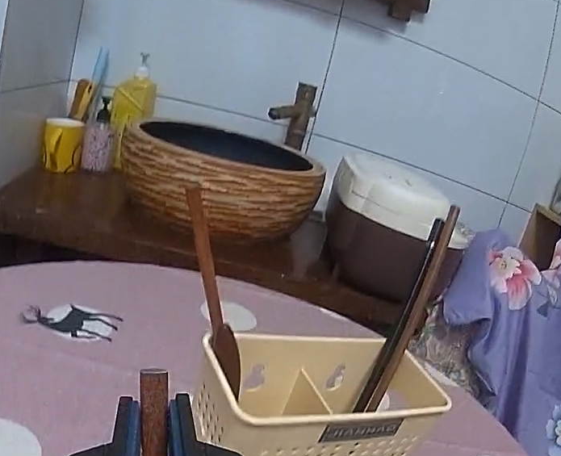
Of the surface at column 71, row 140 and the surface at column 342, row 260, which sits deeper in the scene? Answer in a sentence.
Of the surface at column 71, row 140 and the surface at column 342, row 260, the camera is farther from the surface at column 71, row 140.

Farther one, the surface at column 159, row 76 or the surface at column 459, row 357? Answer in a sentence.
From the camera's viewpoint, the farther of the surface at column 159, row 76 and the surface at column 459, row 357 is the surface at column 159, row 76.

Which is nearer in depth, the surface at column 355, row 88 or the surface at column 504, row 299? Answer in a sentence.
When the surface at column 355, row 88 and the surface at column 504, row 299 are compared by distance to the camera, the closer is the surface at column 504, row 299.

